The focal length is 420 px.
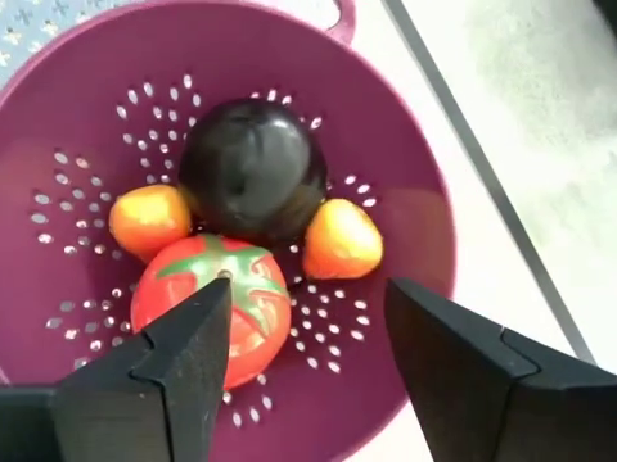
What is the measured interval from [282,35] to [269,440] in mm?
139

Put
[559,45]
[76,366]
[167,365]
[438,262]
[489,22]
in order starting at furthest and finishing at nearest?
1. [559,45]
2. [489,22]
3. [438,262]
4. [76,366]
5. [167,365]

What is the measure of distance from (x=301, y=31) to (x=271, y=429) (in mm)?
138

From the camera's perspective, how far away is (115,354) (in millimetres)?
65

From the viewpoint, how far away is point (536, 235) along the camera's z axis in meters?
1.662

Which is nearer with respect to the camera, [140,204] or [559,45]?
[140,204]

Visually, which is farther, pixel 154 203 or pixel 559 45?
pixel 559 45

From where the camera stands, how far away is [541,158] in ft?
5.736

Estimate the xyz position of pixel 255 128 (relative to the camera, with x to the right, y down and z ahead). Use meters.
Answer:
(-0.018, -0.033, 0.135)

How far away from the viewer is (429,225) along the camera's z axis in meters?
0.153

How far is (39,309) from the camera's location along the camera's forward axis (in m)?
0.122

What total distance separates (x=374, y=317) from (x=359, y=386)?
0.026 meters

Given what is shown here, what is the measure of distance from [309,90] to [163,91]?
0.054 meters

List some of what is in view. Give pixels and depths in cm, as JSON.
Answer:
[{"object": "near-black round", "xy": [251, 154], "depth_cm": 13.4}]

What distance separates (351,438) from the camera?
13.1 cm

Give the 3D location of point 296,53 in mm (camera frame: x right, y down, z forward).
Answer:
(-5, -64, 151)

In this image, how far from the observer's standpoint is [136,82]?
14.1 cm

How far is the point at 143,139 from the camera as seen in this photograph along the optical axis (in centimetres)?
15.9
